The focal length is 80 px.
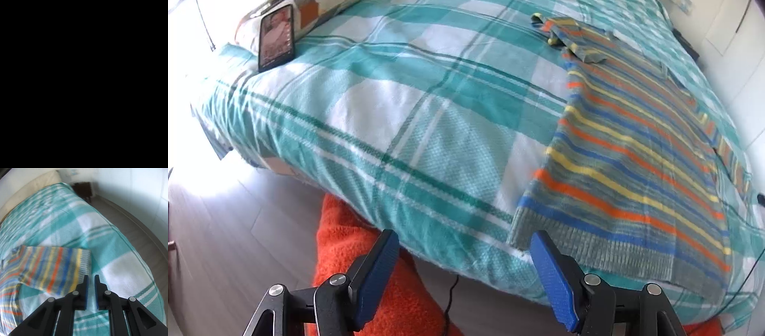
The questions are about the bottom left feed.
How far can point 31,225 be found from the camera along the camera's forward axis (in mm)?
400

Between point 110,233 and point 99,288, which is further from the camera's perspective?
point 110,233

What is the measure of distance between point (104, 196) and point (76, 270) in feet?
5.013

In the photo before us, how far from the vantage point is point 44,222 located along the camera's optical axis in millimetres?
330

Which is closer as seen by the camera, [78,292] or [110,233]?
[78,292]

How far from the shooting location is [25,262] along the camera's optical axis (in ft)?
0.777

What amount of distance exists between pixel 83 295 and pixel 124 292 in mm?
75

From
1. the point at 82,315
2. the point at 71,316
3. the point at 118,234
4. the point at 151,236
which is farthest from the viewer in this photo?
the point at 151,236

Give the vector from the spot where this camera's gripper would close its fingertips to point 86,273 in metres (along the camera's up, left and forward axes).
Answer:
(0.002, 0.007, 0.027)

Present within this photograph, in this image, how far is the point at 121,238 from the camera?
0.167 meters

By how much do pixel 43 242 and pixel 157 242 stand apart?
0.995 meters

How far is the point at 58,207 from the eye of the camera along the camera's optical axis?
0.381 metres

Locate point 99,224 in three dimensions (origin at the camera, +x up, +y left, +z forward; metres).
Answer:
(0.074, -0.040, 0.199)

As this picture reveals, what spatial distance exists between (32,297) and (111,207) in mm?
1418

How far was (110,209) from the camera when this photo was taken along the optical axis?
3.575 ft

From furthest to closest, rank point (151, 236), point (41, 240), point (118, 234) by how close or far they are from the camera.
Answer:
point (151, 236) → point (41, 240) → point (118, 234)

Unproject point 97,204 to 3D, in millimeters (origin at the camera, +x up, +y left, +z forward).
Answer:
(869, -235, 1248)

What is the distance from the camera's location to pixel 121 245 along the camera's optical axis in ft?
0.508

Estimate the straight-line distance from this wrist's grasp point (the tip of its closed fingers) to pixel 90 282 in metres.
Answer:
0.023

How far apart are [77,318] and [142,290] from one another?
0.412 ft

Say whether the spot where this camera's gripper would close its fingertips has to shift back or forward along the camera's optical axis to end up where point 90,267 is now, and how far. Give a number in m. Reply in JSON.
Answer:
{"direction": "forward", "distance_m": 0.032}

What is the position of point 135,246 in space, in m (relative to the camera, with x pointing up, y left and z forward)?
(0.066, -0.514, 0.685)

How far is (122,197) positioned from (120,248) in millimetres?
1062

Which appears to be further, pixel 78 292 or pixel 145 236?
pixel 145 236

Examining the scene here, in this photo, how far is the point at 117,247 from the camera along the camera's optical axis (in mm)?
154

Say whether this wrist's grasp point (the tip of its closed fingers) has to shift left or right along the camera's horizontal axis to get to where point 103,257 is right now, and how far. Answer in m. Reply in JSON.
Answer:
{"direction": "right", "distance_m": 0.026}

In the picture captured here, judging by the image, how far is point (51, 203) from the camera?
548 millimetres
